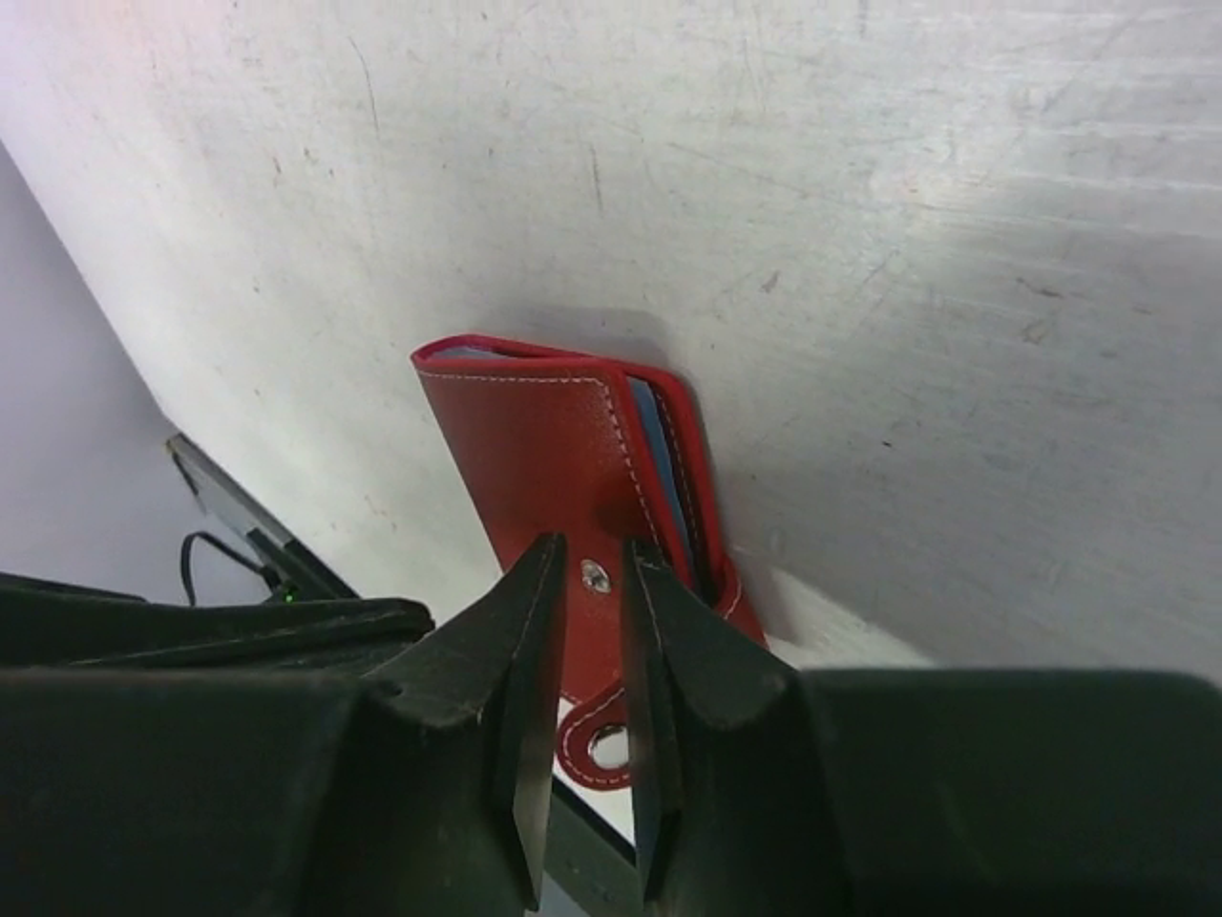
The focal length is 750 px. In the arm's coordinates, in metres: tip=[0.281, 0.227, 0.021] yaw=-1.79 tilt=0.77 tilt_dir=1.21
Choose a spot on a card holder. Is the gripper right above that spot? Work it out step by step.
Card holder: pixel (575, 444)
Going straight down, the gripper lands at: (614, 532)
Gap right in the image ≈ -0.012 m
Gap up in the image ≈ 0.017 m
Image right, in the arm's axes = (cos(yaw), sin(yaw)) = (cos(-1.79), sin(-1.79)) = (-0.217, -0.976)
Image up, in the arm's axes = (-sin(yaw), cos(yaw)) = (0.976, -0.217)
Move = gap right * image right + gap up * image up = -0.012 * (-0.217, -0.976) + 0.017 * (0.976, -0.217) = (0.019, 0.008) m
Goal = tip + move = (0.281, 0.227) + (0.019, 0.008) = (0.300, 0.235) m
Distance to move = sqrt(0.019^2 + 0.008^2) = 0.021 m
Lined up (within 0.02 m)? 0.021 >= 0.02, so no
